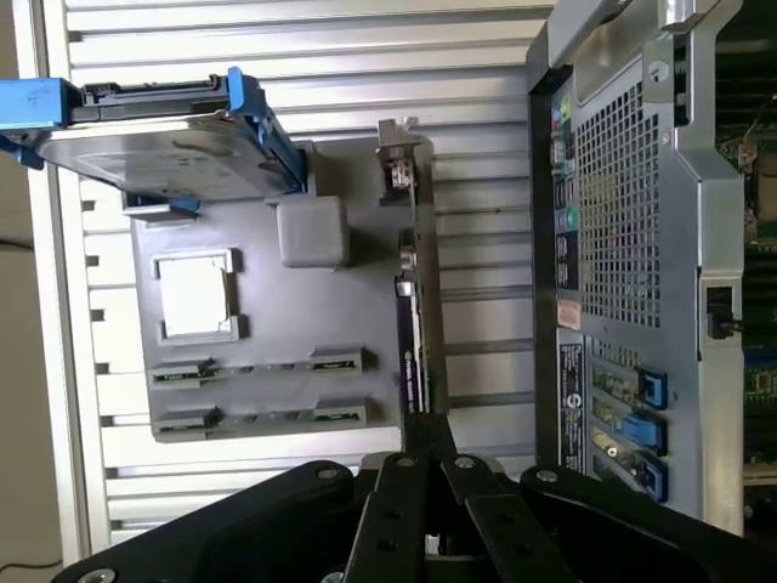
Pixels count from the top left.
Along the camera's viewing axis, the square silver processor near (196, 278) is 32.7 cm out.
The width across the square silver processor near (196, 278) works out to 4.8 cm.
